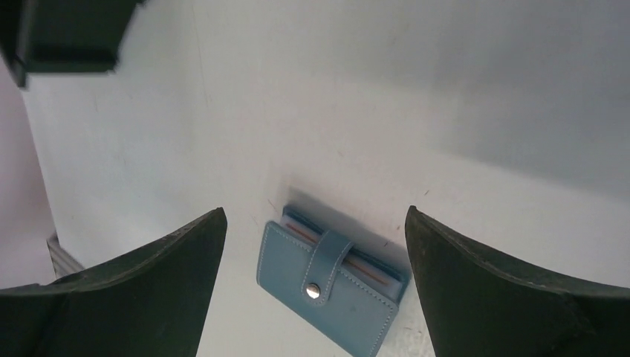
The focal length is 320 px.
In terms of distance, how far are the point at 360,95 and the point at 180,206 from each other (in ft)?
0.776

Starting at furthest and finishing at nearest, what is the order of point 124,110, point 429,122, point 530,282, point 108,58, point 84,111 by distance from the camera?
point 84,111 → point 124,110 → point 108,58 → point 429,122 → point 530,282

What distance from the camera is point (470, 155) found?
166 millimetres

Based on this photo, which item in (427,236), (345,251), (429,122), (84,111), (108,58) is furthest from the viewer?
(84,111)

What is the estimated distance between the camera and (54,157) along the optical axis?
0.506 metres

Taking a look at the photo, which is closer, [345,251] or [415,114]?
[415,114]

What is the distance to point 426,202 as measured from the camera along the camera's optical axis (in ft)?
0.611

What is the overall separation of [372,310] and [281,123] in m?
0.138

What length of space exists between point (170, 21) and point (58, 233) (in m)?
0.553

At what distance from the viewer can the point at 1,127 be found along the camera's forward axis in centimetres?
52.6

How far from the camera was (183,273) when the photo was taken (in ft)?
0.327

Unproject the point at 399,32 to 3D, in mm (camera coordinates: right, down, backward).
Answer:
(43, -78, -170)

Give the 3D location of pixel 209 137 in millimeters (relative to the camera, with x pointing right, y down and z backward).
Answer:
(-95, -36, -280)

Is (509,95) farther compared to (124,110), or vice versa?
(124,110)

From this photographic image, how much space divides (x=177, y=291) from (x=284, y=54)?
16.7 cm

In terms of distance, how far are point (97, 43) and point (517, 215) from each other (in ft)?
1.193

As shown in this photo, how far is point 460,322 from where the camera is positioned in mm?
91

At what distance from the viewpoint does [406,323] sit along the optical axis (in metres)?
0.217

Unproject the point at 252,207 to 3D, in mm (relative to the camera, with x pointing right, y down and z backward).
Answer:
(-56, 24, -272)

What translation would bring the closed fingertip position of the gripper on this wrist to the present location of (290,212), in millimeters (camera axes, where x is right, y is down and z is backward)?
(-19, 9, -99)

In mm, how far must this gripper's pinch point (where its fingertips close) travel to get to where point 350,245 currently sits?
70

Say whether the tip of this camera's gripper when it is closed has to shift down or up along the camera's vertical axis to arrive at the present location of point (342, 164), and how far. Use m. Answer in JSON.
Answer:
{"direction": "up", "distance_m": 0.026}

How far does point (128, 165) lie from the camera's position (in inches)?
14.78

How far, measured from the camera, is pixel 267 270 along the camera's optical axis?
240 mm

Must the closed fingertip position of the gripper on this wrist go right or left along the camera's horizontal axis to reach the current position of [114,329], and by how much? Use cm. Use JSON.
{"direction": "left", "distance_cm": 4.1}

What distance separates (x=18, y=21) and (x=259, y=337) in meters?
0.378

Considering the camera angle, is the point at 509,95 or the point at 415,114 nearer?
the point at 509,95
